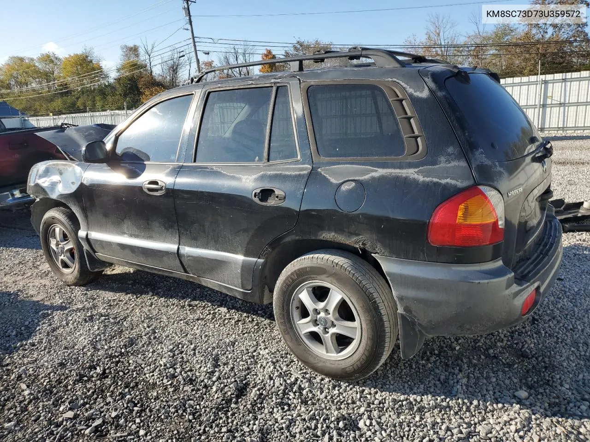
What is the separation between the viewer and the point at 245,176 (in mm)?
2873

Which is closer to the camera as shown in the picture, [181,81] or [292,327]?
[292,327]

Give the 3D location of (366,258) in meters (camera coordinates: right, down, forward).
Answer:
(0.44, 0.24, 2.61)

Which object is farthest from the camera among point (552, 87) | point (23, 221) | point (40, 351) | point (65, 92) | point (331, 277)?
point (65, 92)

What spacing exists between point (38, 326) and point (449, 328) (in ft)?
10.9

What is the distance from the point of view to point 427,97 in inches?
91.3

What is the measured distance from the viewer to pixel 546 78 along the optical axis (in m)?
18.1

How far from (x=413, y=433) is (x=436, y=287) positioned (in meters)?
0.79

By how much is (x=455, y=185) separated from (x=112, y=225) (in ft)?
9.54

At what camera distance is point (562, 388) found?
2.47m

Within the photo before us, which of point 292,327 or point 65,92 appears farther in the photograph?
point 65,92

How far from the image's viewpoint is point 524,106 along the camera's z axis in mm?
18734

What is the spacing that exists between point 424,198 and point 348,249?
0.59m

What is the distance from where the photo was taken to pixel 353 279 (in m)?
2.41

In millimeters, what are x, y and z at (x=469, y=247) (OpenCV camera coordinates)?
(898, 137, 2166)

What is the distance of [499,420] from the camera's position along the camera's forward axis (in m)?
2.28

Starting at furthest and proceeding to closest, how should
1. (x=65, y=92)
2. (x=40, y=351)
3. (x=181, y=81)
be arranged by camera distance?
1. (x=65, y=92)
2. (x=181, y=81)
3. (x=40, y=351)

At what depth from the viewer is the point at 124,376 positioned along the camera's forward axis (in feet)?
9.29

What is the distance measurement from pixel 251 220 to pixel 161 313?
1514mm

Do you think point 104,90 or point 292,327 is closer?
point 292,327

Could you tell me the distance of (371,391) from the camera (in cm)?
258

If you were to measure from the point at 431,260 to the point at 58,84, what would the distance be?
78.7 m

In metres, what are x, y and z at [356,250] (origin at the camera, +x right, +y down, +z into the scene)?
(0.38, 0.18, 2.58)
